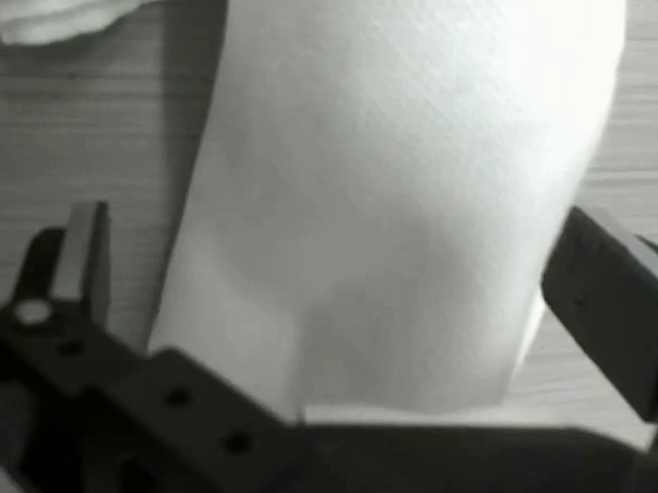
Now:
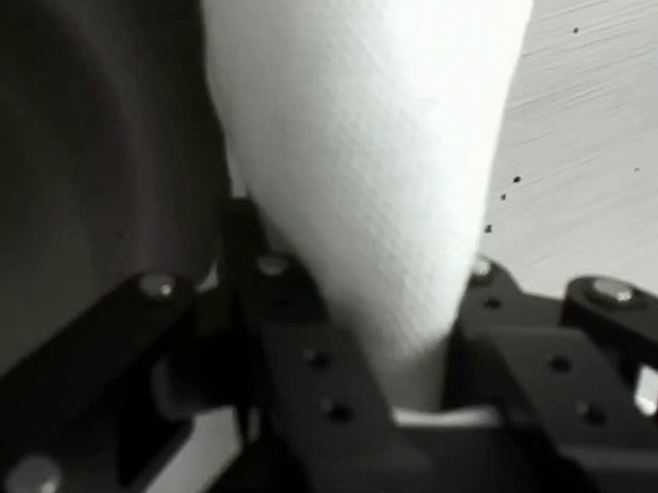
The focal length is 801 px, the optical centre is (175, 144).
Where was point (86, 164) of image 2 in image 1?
out of view
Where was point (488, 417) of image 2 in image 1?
on the gripper
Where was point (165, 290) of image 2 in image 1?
on the gripper
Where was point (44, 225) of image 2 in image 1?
out of view
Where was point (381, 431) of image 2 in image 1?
on the gripper
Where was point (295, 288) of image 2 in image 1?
on the gripper
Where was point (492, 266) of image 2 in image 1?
on the gripper
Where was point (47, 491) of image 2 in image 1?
on the gripper
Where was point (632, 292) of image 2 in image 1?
on the gripper
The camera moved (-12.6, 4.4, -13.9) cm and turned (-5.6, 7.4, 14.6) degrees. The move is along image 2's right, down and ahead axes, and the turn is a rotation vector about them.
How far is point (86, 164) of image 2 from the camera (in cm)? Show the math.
Same point in image 1: out of view, so can't triangulate
Depth ≈ 26.7 cm
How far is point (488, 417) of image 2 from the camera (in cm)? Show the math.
Same point in image 1: it moves with the camera, so can't triangulate
Depth ≈ 10.2 cm
